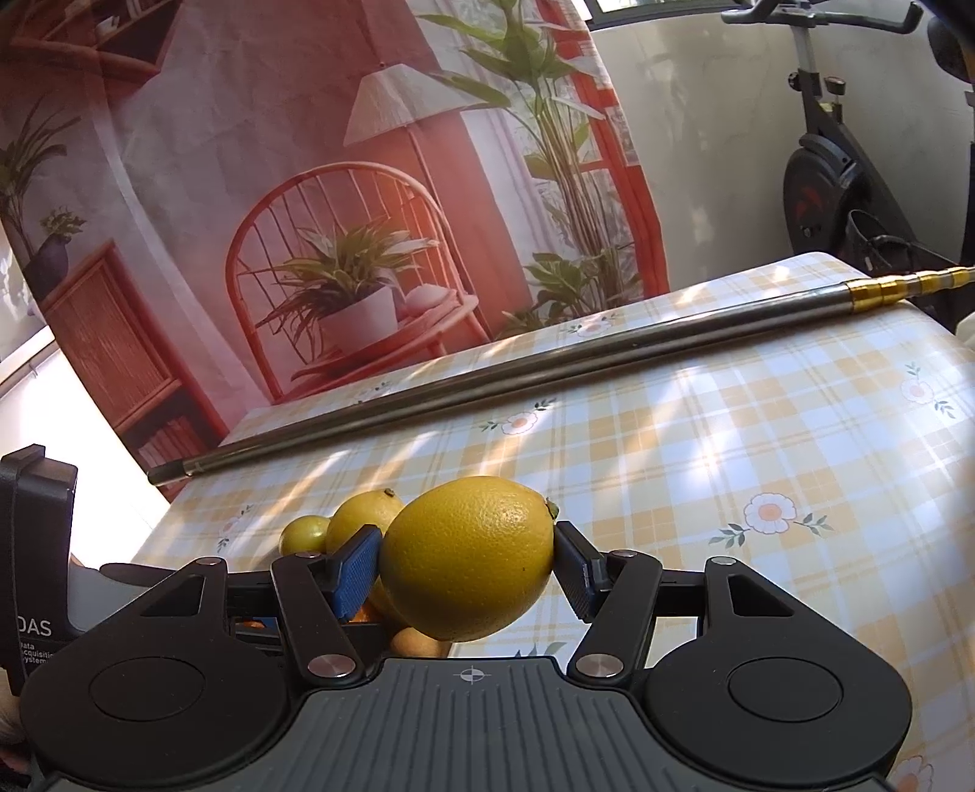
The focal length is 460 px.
Q1. If you stood in front of the camera looking at it, would the yellow-and-white checked cloth seen at (817, 455) be on your right?
A1. No.

Q2. Which side of the image, right or left, is nearer to the yellow-and-white checked cloth seen at (817, 455)?
A2. Right.

